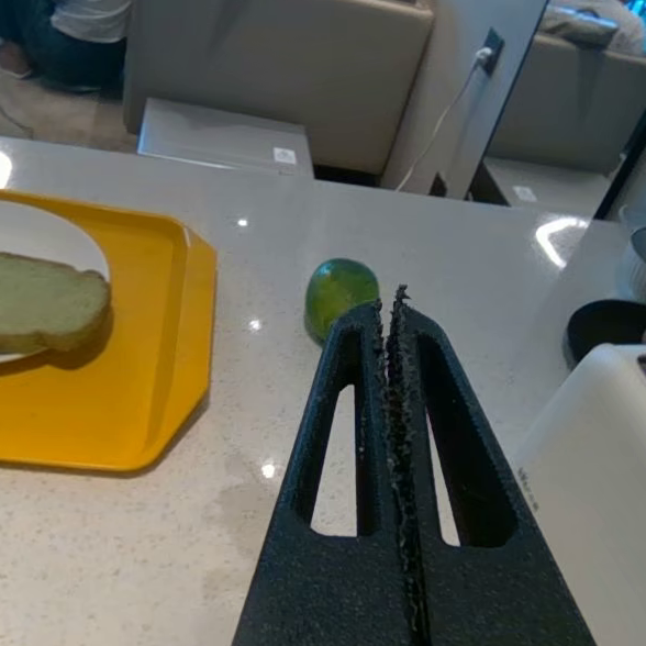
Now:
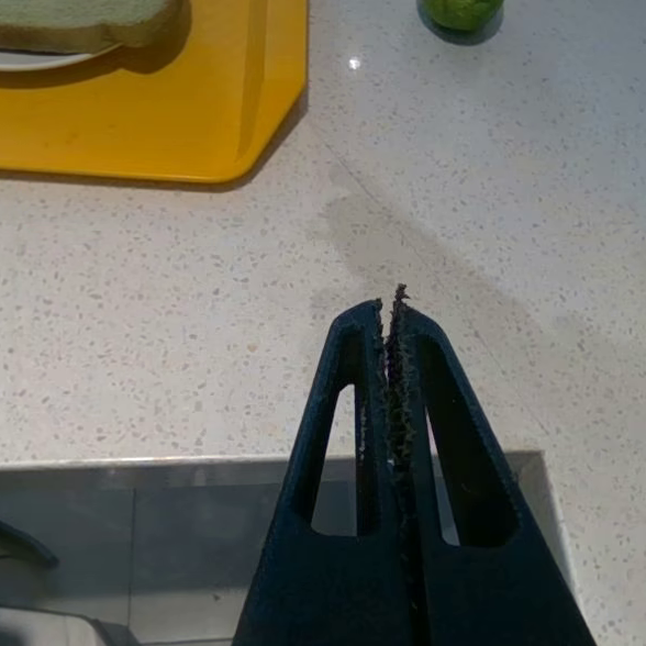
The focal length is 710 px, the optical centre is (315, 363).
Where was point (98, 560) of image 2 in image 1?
out of view
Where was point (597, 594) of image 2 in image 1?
out of view
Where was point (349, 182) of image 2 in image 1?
[243, 471]
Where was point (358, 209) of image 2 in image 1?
[249, 495]
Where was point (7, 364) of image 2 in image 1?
out of view
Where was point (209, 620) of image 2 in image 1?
out of view
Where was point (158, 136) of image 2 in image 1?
[75, 426]
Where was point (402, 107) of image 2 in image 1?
[290, 405]
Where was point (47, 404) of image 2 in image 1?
out of view
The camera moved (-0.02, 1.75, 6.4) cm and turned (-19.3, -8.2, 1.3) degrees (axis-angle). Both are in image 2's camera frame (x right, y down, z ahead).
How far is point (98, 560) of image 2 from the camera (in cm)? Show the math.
Same point in image 1: out of view, so can't triangulate
Estimated depth ≈ 112.8 cm
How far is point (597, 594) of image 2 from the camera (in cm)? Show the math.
Same point in image 1: out of view, so can't triangulate
Estimated depth ≈ 33.2 cm
